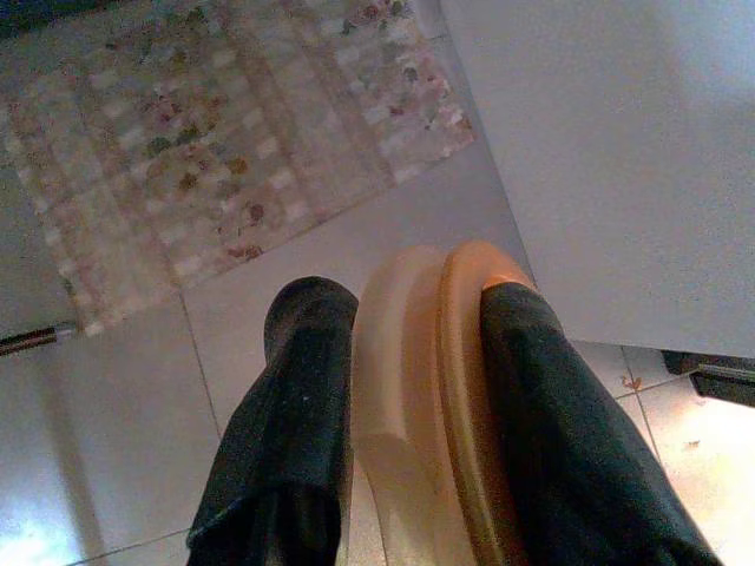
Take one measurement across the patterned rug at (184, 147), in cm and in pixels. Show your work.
Actual span ≈ 59.9 cm
Edge pixels: (40, 217), (419, 34)
Apparent span = √((419 - 40)² + (217 - 34)²) = 421 px
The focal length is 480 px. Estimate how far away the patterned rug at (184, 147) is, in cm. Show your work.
Depth = focal length × actual span / apparent span = 480 × 59.9 / 421 = 68.3 cm
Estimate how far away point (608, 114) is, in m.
0.37
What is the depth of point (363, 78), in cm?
68.0
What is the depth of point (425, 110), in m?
0.68
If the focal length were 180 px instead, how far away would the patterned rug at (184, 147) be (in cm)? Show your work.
Depth = focal length × actual span / apparent span = 180 × 59.9 / 421 = 25.6 cm
